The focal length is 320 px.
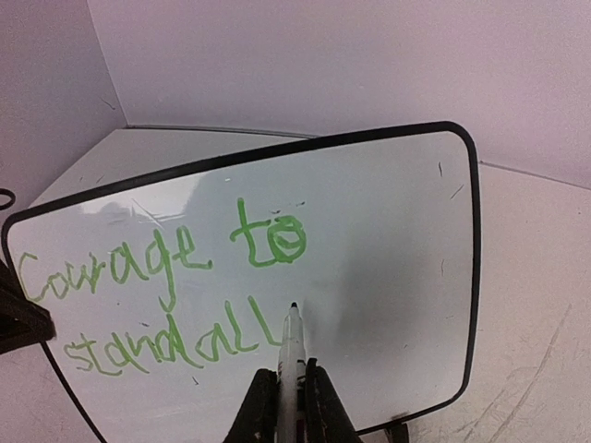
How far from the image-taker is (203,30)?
0.508m

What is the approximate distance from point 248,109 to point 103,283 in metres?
0.514

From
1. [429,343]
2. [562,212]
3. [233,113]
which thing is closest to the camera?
[429,343]

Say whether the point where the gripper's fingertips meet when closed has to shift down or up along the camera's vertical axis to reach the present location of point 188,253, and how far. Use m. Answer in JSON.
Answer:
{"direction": "up", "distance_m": 0.036}

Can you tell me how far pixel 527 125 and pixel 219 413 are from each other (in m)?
0.562

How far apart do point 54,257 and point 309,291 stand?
150mm

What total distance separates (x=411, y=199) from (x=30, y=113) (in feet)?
2.453

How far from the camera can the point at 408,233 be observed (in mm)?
162

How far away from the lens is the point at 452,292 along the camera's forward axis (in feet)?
0.564

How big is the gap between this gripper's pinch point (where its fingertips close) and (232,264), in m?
0.078

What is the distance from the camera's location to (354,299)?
168mm

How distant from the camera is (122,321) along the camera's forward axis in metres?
0.163

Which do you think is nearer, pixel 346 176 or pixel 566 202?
pixel 346 176

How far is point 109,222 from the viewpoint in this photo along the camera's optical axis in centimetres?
15.1

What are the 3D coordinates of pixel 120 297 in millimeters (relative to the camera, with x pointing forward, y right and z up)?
(160, -95, -41)

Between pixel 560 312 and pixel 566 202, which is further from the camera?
pixel 566 202

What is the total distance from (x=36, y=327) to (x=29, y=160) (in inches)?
23.04

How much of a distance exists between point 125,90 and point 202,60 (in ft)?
0.923

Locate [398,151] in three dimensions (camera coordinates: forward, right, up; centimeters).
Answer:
(15.3, 5.6, 3.7)

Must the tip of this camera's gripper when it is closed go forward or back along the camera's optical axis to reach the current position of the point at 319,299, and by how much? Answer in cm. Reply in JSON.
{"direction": "forward", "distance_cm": 7.2}

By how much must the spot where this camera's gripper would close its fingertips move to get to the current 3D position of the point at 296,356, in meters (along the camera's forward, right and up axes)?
(0.006, 0.001, 0.007)

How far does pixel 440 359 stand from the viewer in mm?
182

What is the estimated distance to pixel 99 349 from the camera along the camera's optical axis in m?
0.166

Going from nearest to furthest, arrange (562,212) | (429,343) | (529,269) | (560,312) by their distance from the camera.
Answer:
(429,343) < (560,312) < (529,269) < (562,212)

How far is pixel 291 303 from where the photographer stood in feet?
0.543

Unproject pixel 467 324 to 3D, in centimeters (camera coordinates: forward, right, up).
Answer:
(17.8, 11.7, -6.5)

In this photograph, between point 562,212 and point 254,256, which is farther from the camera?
point 562,212
